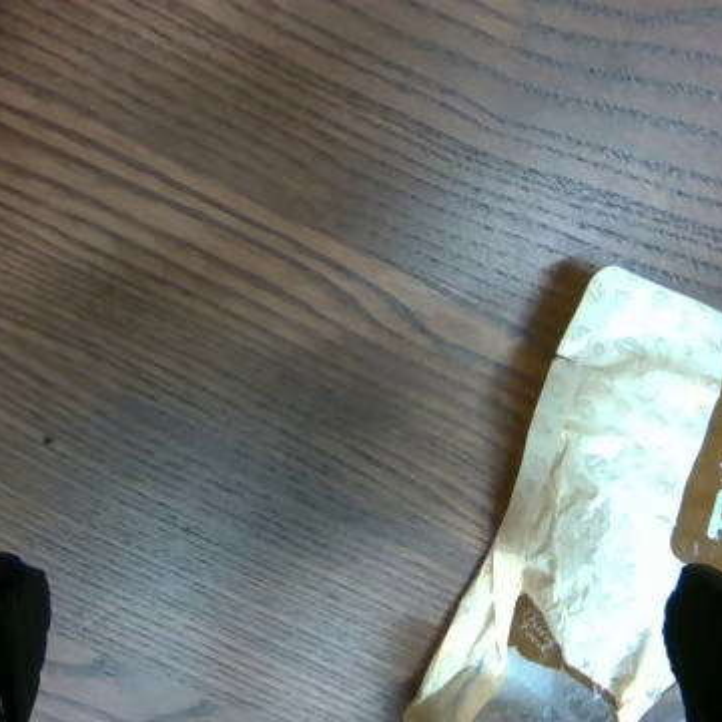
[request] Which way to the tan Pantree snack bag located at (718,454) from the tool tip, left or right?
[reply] right
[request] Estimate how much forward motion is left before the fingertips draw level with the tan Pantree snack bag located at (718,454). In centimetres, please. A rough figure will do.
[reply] 7 cm
